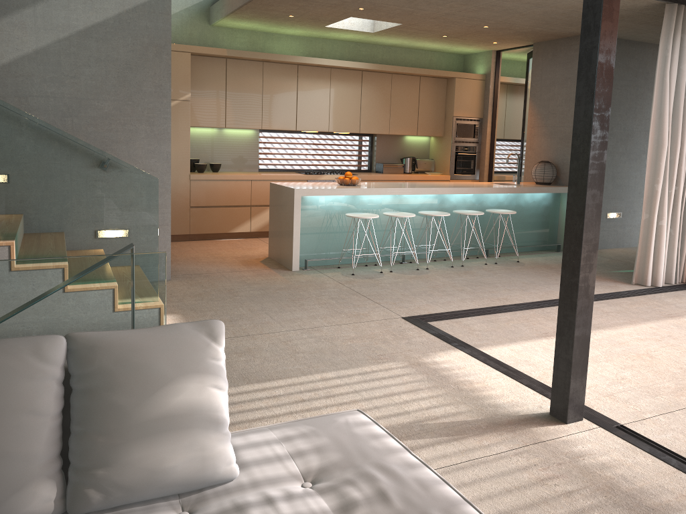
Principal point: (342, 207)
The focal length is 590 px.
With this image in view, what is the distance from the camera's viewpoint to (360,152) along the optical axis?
9767 mm

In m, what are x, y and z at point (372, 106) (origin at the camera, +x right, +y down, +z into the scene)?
(0.45, -1.57, 9.14)

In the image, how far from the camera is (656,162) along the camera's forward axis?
619 cm

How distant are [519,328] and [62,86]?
4435mm

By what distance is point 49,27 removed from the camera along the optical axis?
5.13 metres

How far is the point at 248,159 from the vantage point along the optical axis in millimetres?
8790

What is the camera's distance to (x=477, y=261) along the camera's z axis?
732cm

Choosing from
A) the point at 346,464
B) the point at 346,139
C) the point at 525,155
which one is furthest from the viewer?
the point at 346,139

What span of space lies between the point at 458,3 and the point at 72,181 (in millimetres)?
4364

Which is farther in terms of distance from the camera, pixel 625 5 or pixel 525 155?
pixel 525 155

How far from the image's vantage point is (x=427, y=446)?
9.37 ft

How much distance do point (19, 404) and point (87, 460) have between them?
24 cm

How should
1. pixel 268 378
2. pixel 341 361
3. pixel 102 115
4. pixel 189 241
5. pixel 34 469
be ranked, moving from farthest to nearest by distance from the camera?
pixel 189 241
pixel 102 115
pixel 341 361
pixel 268 378
pixel 34 469

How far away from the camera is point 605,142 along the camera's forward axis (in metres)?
3.00

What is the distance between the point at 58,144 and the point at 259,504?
3203mm

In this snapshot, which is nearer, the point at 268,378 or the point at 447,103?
the point at 268,378

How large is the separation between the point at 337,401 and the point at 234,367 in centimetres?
78

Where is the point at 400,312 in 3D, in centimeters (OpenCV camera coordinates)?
(49, 90, 505)

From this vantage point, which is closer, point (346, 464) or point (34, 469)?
point (34, 469)

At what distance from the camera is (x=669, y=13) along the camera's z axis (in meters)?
6.02

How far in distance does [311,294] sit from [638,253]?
3570 millimetres

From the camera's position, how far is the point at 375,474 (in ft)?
6.16

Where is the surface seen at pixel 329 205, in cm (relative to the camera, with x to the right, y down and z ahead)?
(-15, -2, 671)
